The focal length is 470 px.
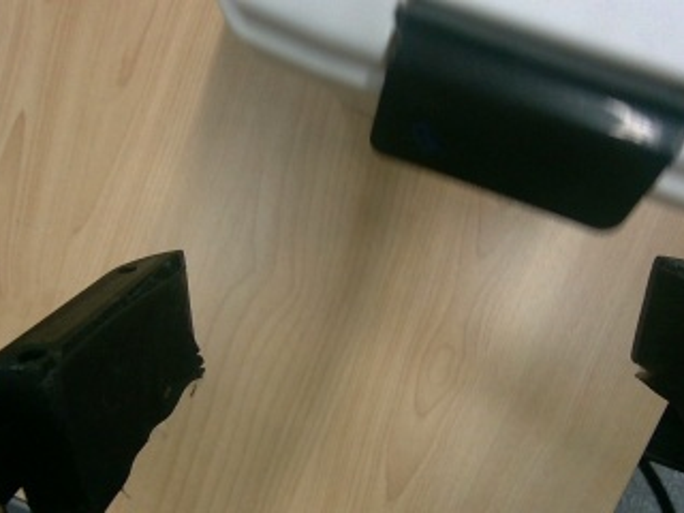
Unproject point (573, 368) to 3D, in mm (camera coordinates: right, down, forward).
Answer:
(129, 62, 249)

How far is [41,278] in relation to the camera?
293 mm

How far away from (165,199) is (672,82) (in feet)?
0.816

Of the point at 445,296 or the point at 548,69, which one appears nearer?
the point at 548,69

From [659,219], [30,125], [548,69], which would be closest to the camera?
[548,69]

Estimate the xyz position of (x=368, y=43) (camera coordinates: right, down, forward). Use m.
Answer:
(0.007, -0.051, 0.112)

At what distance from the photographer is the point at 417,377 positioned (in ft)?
0.865

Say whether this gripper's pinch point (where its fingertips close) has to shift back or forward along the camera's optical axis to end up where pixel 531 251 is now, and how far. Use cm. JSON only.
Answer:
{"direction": "forward", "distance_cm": 13.4}

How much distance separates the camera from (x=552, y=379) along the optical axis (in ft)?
0.826

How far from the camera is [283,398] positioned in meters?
0.277

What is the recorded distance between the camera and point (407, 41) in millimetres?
103

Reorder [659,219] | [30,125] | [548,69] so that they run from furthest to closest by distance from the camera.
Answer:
[30,125]
[659,219]
[548,69]

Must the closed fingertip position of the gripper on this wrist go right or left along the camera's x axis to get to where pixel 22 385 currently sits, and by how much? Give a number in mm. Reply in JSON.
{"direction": "left", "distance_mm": 56}

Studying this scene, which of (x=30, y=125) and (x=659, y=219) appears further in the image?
(x=30, y=125)

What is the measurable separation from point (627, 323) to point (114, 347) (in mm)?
257

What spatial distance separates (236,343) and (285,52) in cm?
19.1

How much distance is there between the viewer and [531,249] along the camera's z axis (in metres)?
0.247

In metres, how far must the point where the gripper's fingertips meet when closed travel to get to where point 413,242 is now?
0.146

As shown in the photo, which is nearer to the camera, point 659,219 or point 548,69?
point 548,69

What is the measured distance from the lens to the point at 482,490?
265mm

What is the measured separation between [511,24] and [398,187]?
0.151m

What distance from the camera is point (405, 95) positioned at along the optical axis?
0.356 ft

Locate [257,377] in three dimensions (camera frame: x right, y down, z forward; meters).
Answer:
(-0.050, 0.072, 0.279)

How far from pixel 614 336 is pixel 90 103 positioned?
323 mm

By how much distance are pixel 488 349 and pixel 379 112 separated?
0.183 meters

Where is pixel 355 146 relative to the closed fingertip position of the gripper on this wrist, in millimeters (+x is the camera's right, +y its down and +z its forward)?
(-9, -68, 143)

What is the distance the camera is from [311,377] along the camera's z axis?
0.273 m
